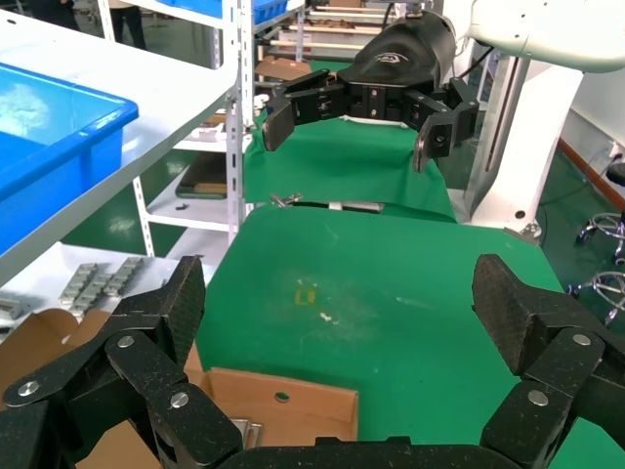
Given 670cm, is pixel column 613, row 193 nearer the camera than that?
yes
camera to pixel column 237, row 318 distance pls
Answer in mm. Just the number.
639
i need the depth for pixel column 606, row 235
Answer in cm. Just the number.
251.4
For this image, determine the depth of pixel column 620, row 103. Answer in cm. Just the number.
282.0
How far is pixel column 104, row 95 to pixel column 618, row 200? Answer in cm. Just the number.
321.6
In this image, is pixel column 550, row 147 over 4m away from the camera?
no
